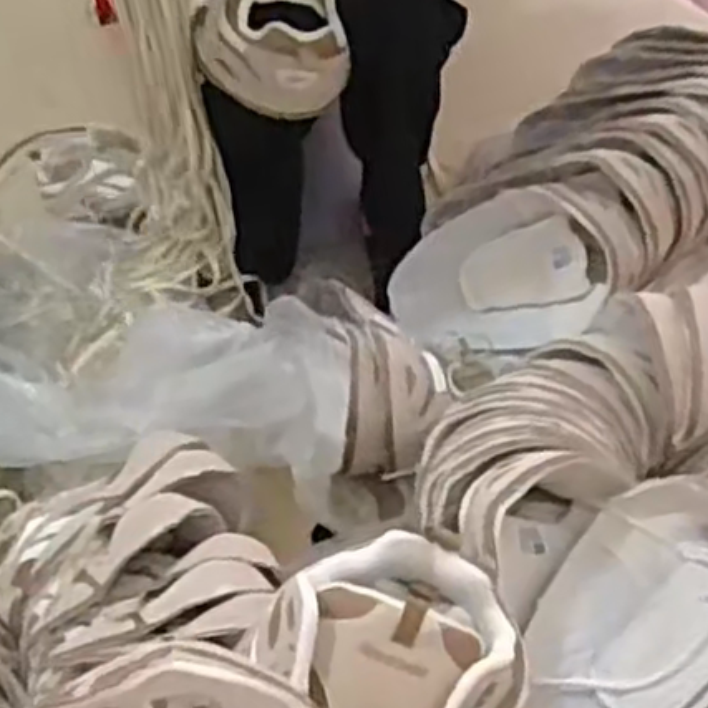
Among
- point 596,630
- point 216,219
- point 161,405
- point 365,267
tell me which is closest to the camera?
point 596,630

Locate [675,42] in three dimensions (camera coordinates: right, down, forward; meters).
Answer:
(0.352, -0.341, 1.185)

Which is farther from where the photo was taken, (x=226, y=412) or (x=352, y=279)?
(x=352, y=279)

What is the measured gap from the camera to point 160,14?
93.0 cm

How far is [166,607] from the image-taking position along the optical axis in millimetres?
722

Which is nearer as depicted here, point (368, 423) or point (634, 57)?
point (368, 423)

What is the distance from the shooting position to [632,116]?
1112 mm

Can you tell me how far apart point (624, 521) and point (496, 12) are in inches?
53.84

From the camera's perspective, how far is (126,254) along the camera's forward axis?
1.179m

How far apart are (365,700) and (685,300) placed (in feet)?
1.733

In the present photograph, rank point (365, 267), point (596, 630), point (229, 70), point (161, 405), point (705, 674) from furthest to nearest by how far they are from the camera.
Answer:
1. point (365, 267)
2. point (229, 70)
3. point (161, 405)
4. point (596, 630)
5. point (705, 674)

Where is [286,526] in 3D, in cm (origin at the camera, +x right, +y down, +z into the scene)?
(-6.8, 17.2, 106.9)

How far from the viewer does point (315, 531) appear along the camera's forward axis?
104.5cm

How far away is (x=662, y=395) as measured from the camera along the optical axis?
888 mm

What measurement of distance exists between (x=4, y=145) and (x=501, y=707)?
3.747 ft

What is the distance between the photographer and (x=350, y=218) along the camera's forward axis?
4.164 feet

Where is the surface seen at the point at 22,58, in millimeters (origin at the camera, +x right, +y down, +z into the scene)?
(-426, -378, 1386)

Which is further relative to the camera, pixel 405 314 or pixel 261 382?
pixel 405 314

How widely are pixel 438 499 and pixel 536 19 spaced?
133.3 centimetres

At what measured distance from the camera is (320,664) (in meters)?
0.511

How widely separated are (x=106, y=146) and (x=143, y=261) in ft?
0.940

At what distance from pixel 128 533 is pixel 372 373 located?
31.1 centimetres

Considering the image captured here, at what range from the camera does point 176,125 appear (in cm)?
100.9
